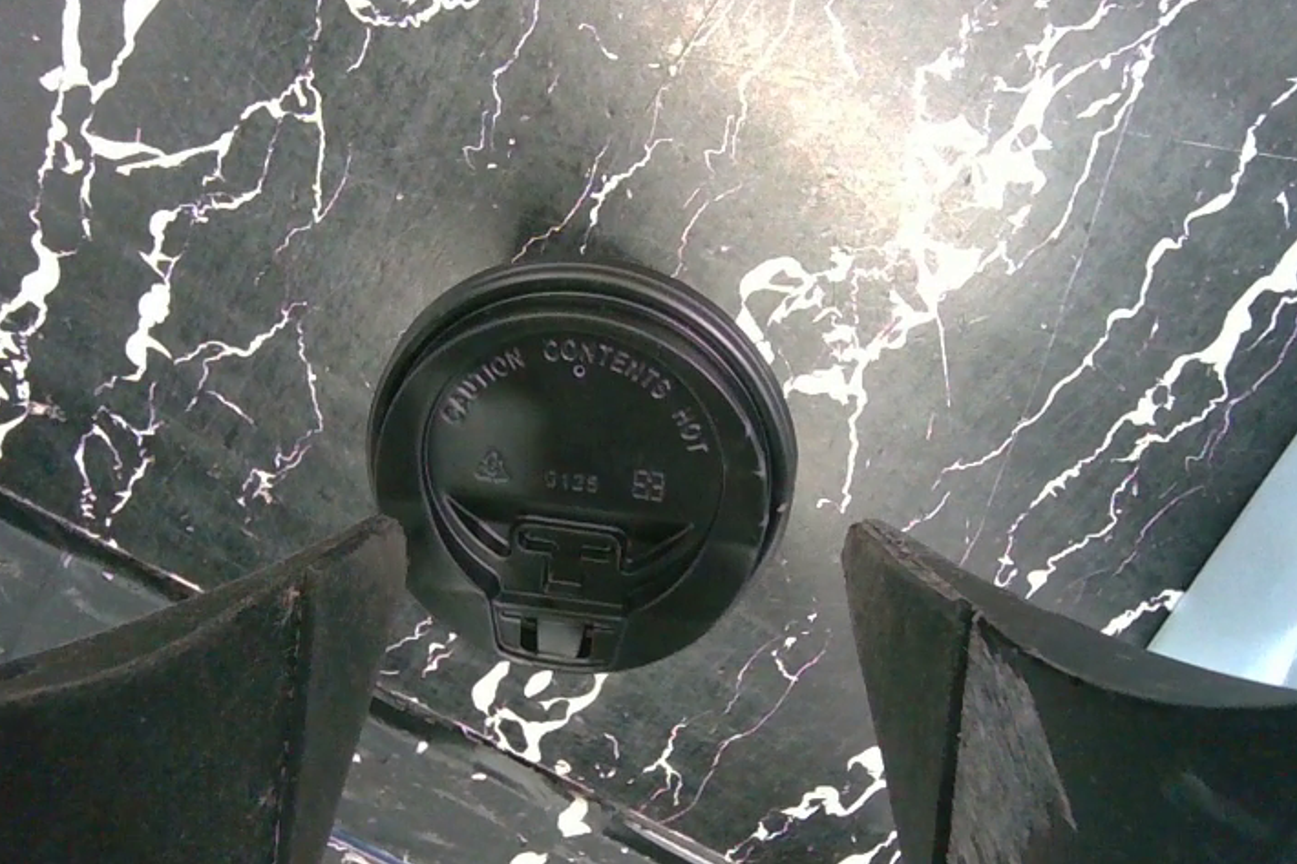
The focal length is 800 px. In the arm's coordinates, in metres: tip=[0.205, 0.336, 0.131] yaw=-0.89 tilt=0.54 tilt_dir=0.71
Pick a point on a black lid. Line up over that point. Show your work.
Black lid: at (581, 428)
Spot straight below the gripper: (621, 512)
Error right in the image ≈ -0.008 m
Error up in the image ≈ 0.018 m
Image right, in the arm's axes = (cos(yaw), sin(yaw)) = (cos(-0.89), sin(-0.89)) = (0.629, -0.777)
Image up, in the arm's axes = (-sin(yaw), cos(yaw)) = (0.777, 0.629)
Move = error right × image right + error up × image up = -0.008 × (0.629, -0.777) + 0.018 × (0.777, 0.629) = (0.009, 0.018) m
Goal = tip + move = (0.205, 0.336) + (0.009, 0.018) = (0.214, 0.354) m
Distance to move = √(0.009² + 0.018²) = 0.02012 m
Already lined up (within 0.02 m)? 0.02012 ≥ 0.02, so no
